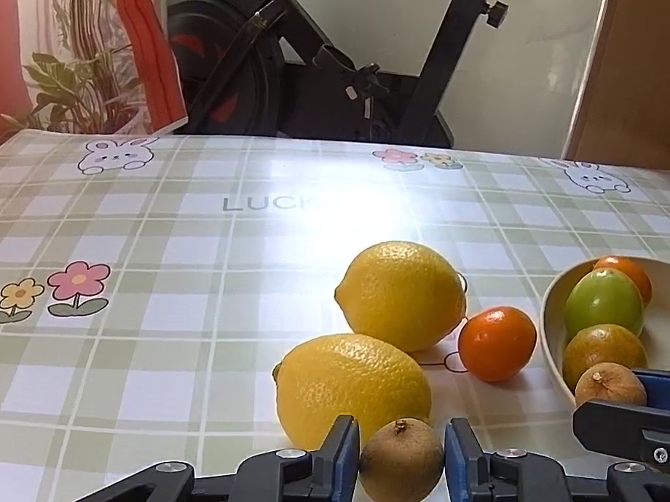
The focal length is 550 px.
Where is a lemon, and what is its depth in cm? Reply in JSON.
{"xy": [399, 293], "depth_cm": 25.3}
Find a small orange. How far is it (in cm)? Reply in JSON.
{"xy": [496, 343], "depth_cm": 25.9}
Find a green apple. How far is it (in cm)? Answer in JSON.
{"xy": [605, 297], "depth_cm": 27.4}
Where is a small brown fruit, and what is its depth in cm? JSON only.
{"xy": [403, 457], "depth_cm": 13.9}
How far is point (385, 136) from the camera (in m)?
1.12
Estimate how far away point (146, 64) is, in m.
1.01
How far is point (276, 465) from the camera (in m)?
0.10
